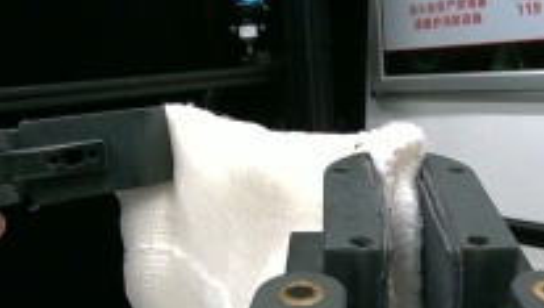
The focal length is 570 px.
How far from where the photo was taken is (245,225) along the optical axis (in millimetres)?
150

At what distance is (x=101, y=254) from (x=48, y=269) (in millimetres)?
116

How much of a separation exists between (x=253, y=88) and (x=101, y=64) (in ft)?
1.21

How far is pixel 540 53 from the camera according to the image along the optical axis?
3.915 feet

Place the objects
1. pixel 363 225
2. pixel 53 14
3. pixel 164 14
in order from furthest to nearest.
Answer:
pixel 164 14 > pixel 53 14 > pixel 363 225

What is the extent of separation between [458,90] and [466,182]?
134.0 centimetres

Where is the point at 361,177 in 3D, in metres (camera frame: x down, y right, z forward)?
(0.004, 0.015, 0.096)

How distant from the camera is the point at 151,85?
1.17 meters

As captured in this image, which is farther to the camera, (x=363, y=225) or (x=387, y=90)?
(x=387, y=90)

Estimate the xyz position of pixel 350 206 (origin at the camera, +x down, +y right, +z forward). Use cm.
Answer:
(0.8, 1.2, 8.7)

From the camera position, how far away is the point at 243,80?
1.31m

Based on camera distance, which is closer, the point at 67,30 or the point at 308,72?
the point at 67,30

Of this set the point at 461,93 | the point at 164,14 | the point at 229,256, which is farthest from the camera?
the point at 461,93

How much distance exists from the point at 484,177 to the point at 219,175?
1.31 metres

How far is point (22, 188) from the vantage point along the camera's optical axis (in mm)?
164

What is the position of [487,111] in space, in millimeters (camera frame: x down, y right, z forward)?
(-101, 517, 1320)

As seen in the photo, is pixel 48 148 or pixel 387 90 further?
pixel 387 90

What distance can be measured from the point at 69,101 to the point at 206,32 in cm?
37.6

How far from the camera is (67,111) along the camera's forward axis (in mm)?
1126

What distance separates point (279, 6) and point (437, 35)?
1.280 feet

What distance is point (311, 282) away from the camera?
71mm

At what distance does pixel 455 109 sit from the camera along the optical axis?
1383 mm

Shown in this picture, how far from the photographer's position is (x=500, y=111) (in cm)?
129.6
